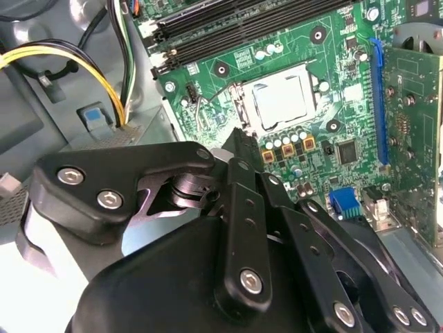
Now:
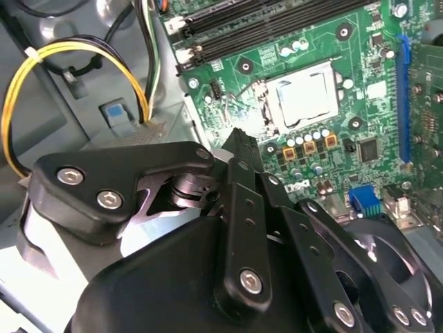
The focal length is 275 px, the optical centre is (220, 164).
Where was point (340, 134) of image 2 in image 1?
[319, 137]
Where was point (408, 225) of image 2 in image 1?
[387, 226]
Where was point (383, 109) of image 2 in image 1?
[360, 112]
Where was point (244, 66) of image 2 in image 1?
[220, 70]
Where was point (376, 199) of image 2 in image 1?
[356, 201]
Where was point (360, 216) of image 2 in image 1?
[341, 218]
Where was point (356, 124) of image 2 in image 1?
[334, 126]
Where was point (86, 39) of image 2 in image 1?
[56, 44]
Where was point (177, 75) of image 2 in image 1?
[154, 78]
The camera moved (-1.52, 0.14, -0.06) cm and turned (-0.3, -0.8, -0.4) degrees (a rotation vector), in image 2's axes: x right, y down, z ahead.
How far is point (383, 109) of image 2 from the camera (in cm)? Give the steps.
In image 1: (360, 112)
Lens distortion: small
Corrected for the turn = (360, 112) rotated by (0.3, 0.8, 0.4) degrees = (365, 111)
Shift in x = 365 − 383 = -18 px
Pixels from centre = 365 − 220 = 145 px
Depth = (focal length × move right − pixels from centre × move ahead) / shift = (275 × (-1.52) − 145 × (-0.06)) / (-18) = (-418 − (-8.7)) / (-18) = -409.3 / (-18) = 22.7 cm
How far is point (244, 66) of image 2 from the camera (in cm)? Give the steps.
In image 1: (220, 70)
Lens distortion: small
Corrected for the turn = (220, 70) rotated by (0.3, 0.8, 0.4) degrees = (225, 68)
Shift in x = 225 − 244 = -19 px
Pixels from centre = 225 − 220 = 5 px
Depth = (focal length × move right − pixels from centre × move ahead) / shift = (275 × (-1.52) − 5 × (-0.06)) / (-19) = (-418 − (-0.3)) / (-19) = -417.7 / (-19) = 22.0 cm
